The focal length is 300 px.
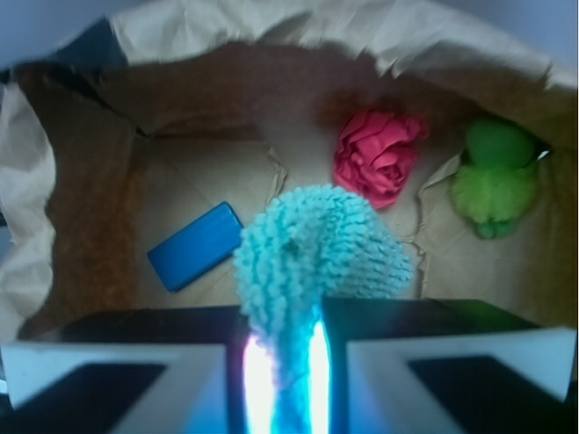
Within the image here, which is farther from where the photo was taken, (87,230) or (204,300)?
(204,300)

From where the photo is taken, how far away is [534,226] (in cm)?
18.3

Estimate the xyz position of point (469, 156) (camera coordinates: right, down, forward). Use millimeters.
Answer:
(121, -40, 180)

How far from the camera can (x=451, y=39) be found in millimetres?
93

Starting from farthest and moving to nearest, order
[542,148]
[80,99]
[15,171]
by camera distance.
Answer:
[542,148] → [80,99] → [15,171]

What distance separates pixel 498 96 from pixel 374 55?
67 mm

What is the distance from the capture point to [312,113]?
0.653 feet

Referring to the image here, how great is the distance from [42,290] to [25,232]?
0.019 meters

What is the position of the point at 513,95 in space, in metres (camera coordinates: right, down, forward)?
(0.099, -0.052, 0.115)

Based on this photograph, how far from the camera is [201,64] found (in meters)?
0.143

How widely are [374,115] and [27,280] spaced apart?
0.169 meters

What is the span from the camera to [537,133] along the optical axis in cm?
13.7

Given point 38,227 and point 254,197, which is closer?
point 38,227

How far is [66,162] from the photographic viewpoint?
5.40 inches

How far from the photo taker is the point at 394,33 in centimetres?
9.8

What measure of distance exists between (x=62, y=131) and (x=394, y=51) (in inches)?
5.50

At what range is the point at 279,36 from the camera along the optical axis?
3.72 inches

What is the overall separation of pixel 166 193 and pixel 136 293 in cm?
7.1

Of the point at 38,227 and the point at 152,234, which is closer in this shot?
the point at 38,227

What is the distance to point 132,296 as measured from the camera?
7.80 inches

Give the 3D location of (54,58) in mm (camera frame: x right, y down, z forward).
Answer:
(-71, -52, 88)

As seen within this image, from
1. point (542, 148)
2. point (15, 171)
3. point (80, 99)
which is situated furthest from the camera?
point (542, 148)

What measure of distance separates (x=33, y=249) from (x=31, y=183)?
0.021 meters
